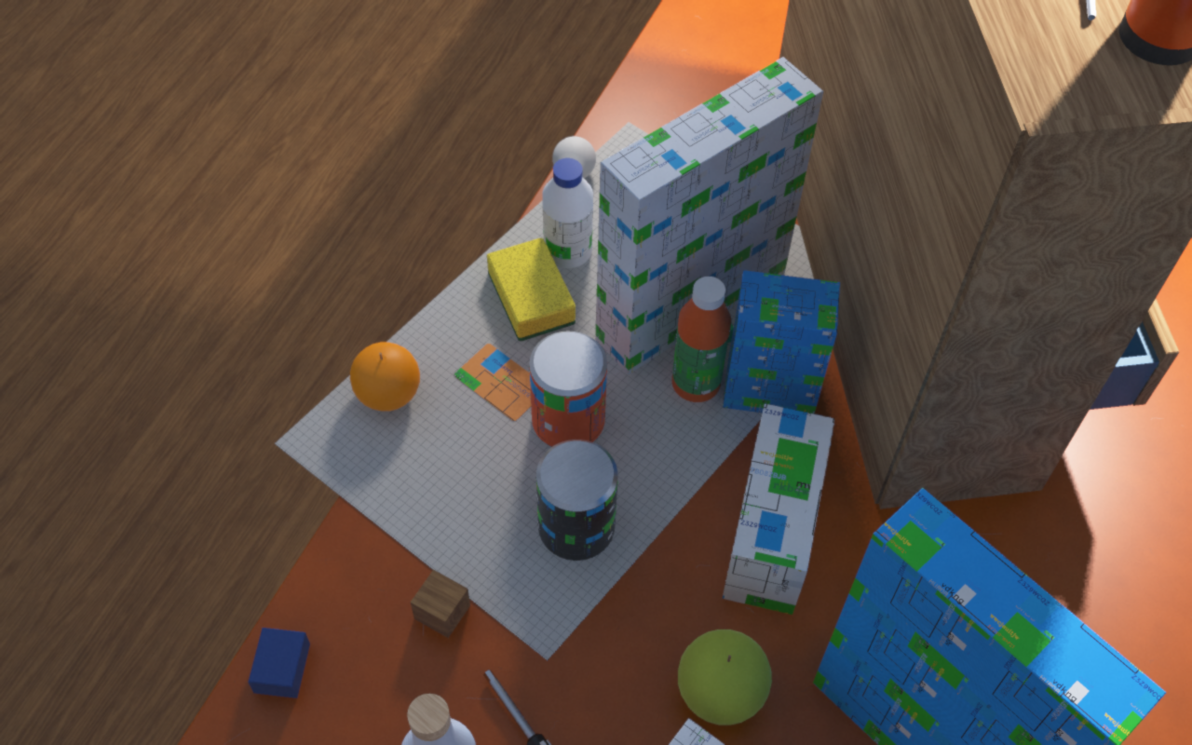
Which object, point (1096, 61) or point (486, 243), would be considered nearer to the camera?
point (1096, 61)

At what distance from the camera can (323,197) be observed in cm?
257.8

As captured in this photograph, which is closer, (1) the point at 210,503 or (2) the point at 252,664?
(2) the point at 252,664

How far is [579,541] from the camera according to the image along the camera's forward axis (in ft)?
4.26

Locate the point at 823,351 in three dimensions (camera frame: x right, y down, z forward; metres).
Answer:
(0.215, -0.020, 1.325)

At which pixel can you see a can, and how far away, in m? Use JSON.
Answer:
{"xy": [576, 499], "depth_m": 1.250}

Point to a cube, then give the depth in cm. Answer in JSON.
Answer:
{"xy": [440, 603], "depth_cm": 127.2}

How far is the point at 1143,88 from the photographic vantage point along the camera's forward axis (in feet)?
3.14

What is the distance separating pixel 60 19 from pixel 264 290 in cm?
83.2

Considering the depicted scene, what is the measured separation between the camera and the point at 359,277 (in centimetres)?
247.9

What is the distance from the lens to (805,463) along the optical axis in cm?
129.1

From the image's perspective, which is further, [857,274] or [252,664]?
[857,274]

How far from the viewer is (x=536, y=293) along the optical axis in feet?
4.81

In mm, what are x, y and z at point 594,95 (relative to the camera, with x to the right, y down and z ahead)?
(-3, -539, 2729)

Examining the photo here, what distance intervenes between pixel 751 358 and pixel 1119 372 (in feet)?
1.09

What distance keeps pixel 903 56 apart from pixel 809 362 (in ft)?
1.04

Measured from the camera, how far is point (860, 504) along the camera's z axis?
54.23 inches

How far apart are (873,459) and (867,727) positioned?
26.4cm

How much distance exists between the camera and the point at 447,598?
127.5cm
